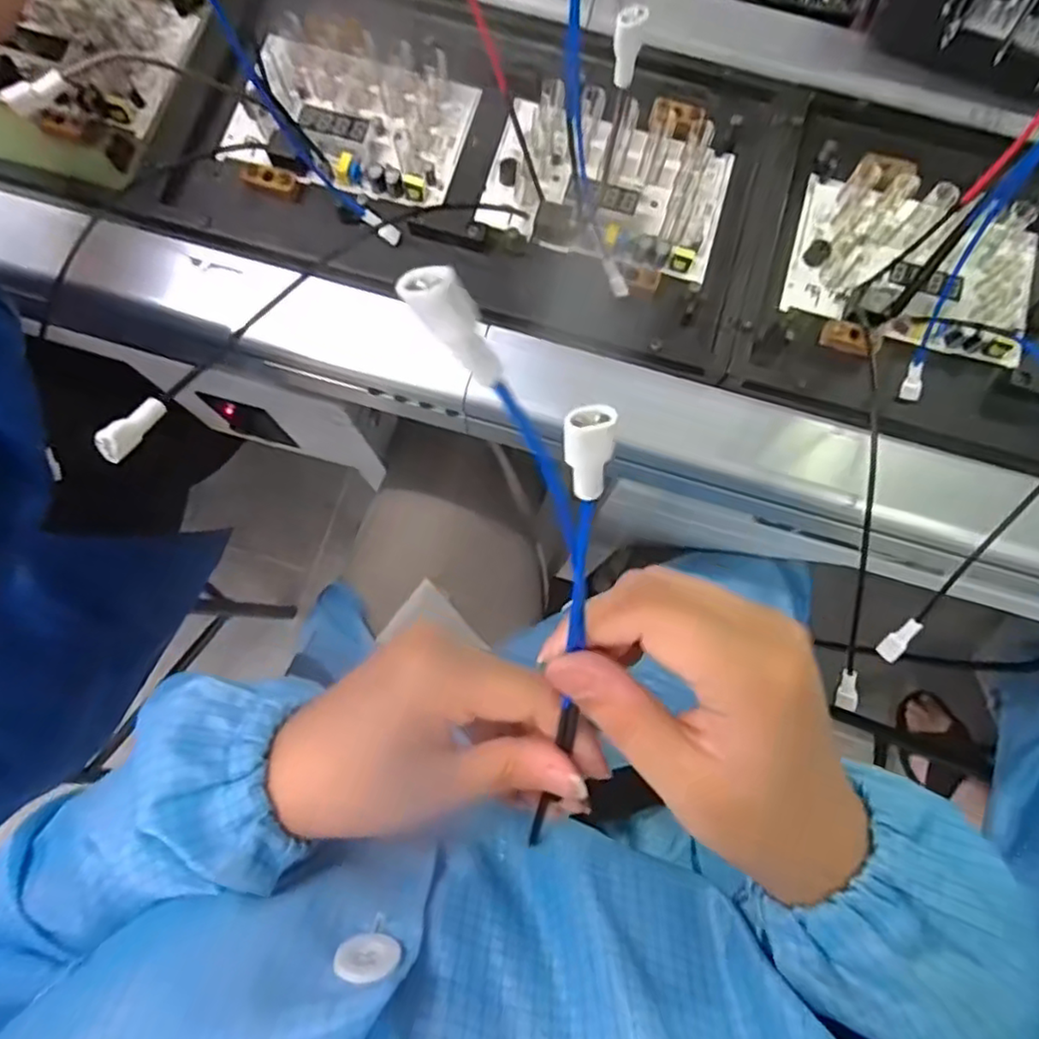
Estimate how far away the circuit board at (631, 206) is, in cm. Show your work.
Edge pixels: (498, 143), (720, 216)
Real span: about 13.4 cm
Span in the image = sqrt((720 - 498)^2 + (216 - 143)^2) = 234 px
Focal length: about 650 px
Depth = focal length * real span / span in the image = 650 * 13.4 / 234 = 37.2 cm
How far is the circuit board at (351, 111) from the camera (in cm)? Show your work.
Edge pixels: (259, 52), (470, 127)
Real span: about 13.1 cm
Span in the image = sqrt((470 - 259)^2 + (127 - 52)^2) = 224 px
Depth = focal length * real span / span in the image = 650 * 13.1 / 224 = 38.0 cm
